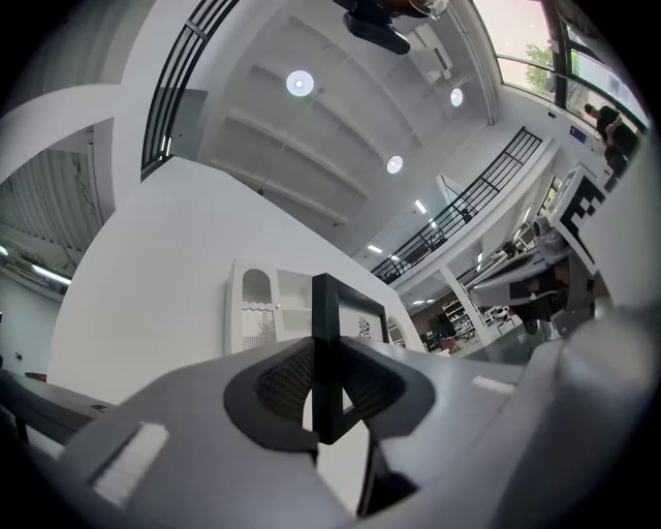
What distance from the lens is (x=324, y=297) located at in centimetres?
11.5

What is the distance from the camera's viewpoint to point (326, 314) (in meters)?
0.110

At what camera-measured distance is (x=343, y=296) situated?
13.2cm

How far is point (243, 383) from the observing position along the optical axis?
51 mm

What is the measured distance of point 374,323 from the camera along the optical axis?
0.172m

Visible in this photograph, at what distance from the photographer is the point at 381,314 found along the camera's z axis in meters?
0.194
